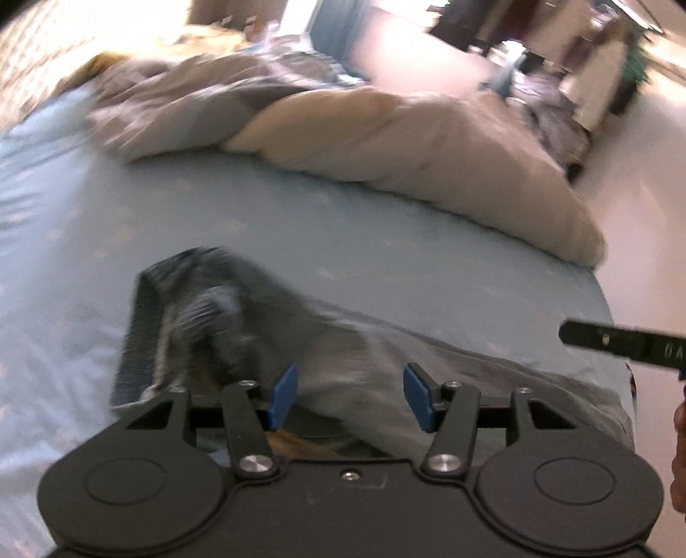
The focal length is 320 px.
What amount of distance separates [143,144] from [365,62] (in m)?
2.241

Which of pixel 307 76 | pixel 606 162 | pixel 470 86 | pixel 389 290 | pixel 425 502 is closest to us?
pixel 425 502

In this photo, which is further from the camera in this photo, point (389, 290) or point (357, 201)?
point (357, 201)

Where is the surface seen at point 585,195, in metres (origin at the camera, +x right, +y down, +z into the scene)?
(1.715, -0.716, 1.767)

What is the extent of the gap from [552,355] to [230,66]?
993 mm

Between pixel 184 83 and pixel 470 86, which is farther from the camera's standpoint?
pixel 470 86

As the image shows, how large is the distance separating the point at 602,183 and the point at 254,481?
2508mm

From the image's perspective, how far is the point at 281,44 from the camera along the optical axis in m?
0.939

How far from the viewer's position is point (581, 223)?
70.0 centimetres

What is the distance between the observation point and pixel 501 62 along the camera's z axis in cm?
178.1

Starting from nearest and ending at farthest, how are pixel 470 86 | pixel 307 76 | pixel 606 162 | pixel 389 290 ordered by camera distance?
pixel 389 290, pixel 307 76, pixel 606 162, pixel 470 86

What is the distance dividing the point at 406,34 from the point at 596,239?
2074 mm

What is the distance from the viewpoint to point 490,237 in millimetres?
712

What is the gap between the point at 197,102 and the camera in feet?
1.389

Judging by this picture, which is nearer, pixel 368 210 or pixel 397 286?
pixel 397 286

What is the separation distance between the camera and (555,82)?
139.0cm

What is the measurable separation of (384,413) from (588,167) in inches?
98.52

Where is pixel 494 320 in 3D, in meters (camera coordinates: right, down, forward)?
(0.269, 0.049, 0.549)

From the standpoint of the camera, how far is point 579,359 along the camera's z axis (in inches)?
23.19

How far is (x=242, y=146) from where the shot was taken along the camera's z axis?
1.704 feet

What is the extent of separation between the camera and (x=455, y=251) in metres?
0.621

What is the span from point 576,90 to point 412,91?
1.347 metres

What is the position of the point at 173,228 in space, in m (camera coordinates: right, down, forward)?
(-0.271, -0.100, 0.429)
